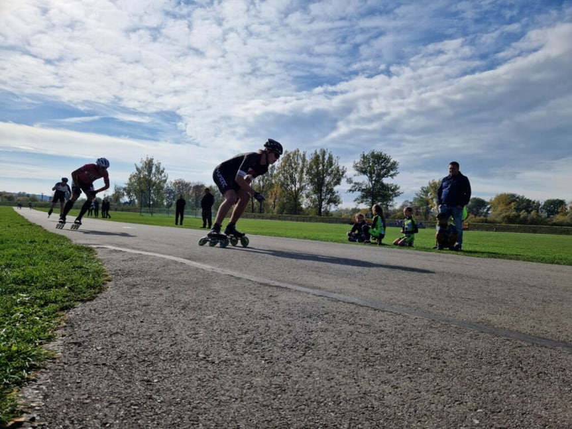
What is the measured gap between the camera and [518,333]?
252 cm

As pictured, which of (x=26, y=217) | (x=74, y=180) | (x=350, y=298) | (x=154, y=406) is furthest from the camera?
(x=26, y=217)

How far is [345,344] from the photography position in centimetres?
221

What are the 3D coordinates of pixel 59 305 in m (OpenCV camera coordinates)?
(-1.74, 0.70, 2.90)

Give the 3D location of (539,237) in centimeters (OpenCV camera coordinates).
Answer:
(1852, 164, 2758)

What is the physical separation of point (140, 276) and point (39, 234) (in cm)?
639

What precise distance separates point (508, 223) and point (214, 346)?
59633 mm

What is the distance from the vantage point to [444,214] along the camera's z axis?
32.2 ft

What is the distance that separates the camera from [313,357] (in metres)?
2.03

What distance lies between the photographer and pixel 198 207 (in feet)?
239

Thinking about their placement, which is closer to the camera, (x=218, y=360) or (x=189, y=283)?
(x=218, y=360)

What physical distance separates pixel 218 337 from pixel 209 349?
0.63ft

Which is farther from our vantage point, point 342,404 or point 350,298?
point 350,298

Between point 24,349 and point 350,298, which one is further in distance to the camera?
point 350,298

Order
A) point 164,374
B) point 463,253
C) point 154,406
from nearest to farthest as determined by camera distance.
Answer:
point 154,406, point 164,374, point 463,253

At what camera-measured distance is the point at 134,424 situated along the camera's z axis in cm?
138

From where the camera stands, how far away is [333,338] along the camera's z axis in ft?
7.56

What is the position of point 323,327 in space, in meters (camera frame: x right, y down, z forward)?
(0.25, 0.75, 2.52)

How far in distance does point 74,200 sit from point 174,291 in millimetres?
10511

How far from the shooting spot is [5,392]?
4.98ft

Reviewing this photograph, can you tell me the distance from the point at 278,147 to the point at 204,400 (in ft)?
22.0

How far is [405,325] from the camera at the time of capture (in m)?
2.59

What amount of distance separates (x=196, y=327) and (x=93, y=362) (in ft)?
2.29
